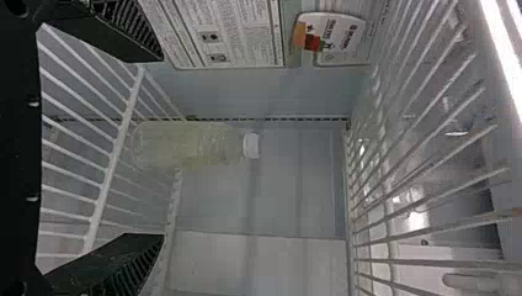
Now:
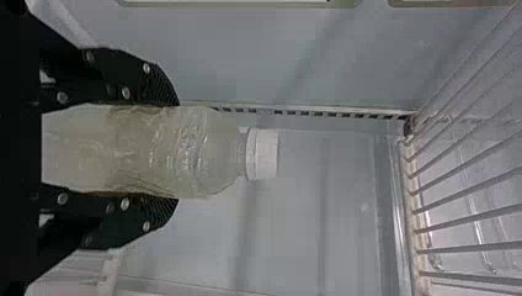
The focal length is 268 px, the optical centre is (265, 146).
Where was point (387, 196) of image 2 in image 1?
[338, 168]
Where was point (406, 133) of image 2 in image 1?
[347, 129]
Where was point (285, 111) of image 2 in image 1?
[271, 118]
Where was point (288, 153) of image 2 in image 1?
[276, 145]
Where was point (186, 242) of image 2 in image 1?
[215, 203]
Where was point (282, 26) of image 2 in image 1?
[262, 77]
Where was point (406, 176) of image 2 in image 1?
[347, 155]
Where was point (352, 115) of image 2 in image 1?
[313, 118]
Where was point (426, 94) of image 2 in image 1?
[352, 105]
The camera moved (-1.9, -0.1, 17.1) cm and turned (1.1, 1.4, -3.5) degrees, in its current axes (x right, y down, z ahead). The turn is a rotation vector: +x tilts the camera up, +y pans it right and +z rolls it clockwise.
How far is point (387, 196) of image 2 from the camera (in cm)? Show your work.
Same point in image 1: (338, 168)
Lens distortion: small
Without the rotation = (338, 168) rotated by (-1.1, -1.4, 3.5) degrees = (330, 177)
Parallax in x = 330 - 387 = -57 px
Pixels from centre = 330 - 265 = 65 px
Depth = (focal length * move right - pixels from centre * move ahead) / parallax = (268 * (-1.9) - 65 * 17.1) / (-57) = (-509.2 - 1111.5) / (-57) = -1620.7 / (-57) = 28.4 cm
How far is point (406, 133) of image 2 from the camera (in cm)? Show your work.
Same point in image 1: (347, 129)
Lens distortion: small
Without the rotation = (347, 129) rotated by (-1.1, -1.4, 3.5) degrees = (341, 139)
Parallax in x = 341 - 406 = -65 px
Pixels from centre = 341 - 265 = 76 px
Depth = (focal length * move right - pixels from centre * move ahead) / parallax = (268 * (-1.9) - 76 * 17.1) / (-65) = (-509.2 - 1299.6) / (-65) = -1808.8 / (-65) = 27.8 cm
